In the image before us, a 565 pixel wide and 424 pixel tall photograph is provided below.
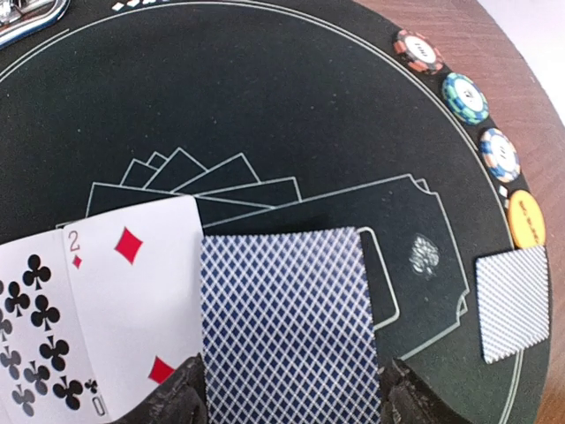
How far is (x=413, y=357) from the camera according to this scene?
0.415 feet

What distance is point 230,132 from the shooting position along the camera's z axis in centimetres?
13.3

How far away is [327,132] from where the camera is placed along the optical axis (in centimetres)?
14.5

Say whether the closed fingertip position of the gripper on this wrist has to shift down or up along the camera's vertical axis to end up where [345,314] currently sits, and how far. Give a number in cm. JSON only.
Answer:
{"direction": "up", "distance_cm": 2.0}

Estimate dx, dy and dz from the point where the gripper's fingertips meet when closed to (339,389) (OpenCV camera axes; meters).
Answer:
(0.015, 0.003, -0.006)

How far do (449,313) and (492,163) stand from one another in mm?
110

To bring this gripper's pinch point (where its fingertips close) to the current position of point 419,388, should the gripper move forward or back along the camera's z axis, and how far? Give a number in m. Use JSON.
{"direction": "back", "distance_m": 0.024}

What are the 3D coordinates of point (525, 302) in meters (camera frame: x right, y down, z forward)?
(0.160, 0.055, 0.153)

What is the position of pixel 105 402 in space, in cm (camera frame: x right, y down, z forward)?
(-7.5, 7.4, 8.9)

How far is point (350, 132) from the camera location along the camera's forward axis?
5.86 inches

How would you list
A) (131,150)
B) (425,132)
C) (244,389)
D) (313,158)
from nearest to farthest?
(244,389)
(131,150)
(313,158)
(425,132)

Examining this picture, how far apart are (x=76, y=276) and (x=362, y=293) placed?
0.376 ft

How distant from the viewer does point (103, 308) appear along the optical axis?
99 mm

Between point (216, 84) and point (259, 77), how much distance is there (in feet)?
0.077

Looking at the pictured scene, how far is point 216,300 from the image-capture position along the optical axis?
0.101 meters

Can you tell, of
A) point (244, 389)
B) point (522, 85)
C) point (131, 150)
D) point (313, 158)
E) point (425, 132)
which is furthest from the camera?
point (522, 85)

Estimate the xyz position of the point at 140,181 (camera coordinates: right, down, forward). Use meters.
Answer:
(-0.064, -0.017, 0.117)

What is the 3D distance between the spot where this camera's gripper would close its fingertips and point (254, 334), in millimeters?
20

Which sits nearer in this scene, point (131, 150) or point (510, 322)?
point (131, 150)

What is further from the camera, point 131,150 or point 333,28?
point 333,28

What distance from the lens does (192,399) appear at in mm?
81

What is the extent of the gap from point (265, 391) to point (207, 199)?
3.10 inches

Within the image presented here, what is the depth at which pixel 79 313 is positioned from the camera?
9.6cm

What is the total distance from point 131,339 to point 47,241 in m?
0.056

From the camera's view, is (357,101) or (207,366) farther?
(357,101)

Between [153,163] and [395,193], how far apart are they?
11.8 cm

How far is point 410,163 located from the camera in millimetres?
154
